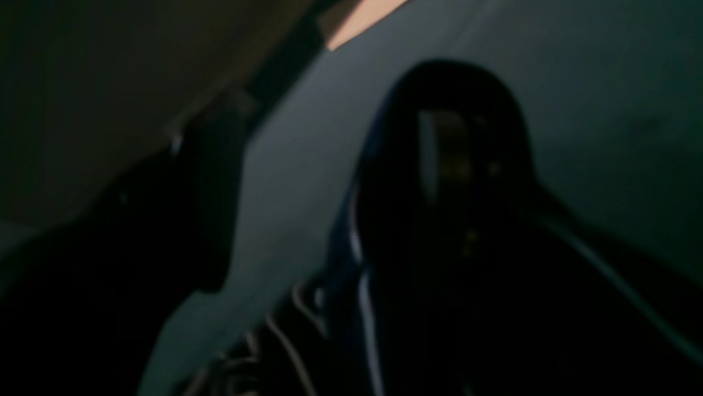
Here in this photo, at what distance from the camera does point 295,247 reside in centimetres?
36.2

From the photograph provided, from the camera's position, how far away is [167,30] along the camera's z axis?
466 mm

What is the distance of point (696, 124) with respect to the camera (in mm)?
263

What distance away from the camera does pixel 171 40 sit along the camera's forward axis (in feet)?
1.554

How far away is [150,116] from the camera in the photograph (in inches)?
19.26

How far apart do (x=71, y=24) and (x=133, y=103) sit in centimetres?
9.8

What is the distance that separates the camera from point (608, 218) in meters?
0.264

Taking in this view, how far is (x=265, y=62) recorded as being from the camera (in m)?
0.476

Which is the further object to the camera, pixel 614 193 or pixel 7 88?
pixel 7 88

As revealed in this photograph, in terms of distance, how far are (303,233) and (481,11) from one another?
0.787 ft

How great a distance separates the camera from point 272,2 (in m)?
0.522

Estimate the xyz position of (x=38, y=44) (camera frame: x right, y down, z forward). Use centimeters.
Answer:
(-29.3, -14.3, 39.0)

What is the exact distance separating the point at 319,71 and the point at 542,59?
205 millimetres

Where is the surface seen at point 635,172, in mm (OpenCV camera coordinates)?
(168, -15, 267)

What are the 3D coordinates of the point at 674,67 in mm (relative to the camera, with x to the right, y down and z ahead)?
(204, -83, 280)

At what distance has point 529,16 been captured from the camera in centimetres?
34.7

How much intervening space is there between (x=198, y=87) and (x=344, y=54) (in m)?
0.196

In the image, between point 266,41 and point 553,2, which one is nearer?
point 553,2

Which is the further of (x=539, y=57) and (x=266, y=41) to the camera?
(x=266, y=41)

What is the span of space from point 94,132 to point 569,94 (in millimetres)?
448

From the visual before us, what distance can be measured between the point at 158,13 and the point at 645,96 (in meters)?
0.449
